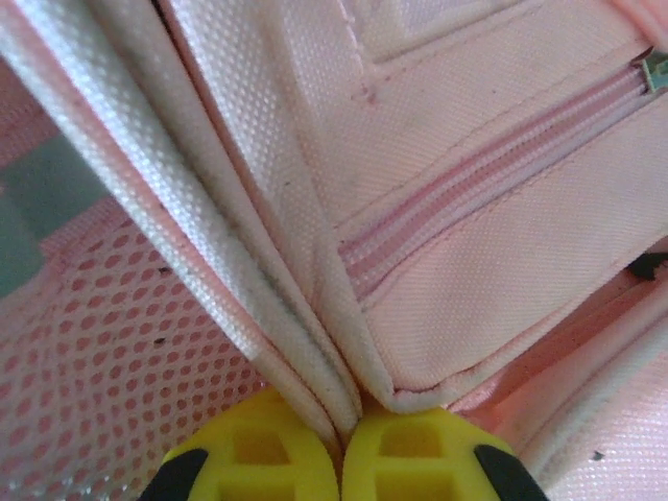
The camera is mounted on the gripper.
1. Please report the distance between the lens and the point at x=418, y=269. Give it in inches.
3 in
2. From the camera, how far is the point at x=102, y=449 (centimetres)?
8 cm
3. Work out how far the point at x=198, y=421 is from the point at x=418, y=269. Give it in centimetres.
5 cm
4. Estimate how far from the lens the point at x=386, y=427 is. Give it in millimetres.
70 mm
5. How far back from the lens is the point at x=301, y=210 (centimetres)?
7 cm
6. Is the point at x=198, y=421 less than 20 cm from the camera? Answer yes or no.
yes
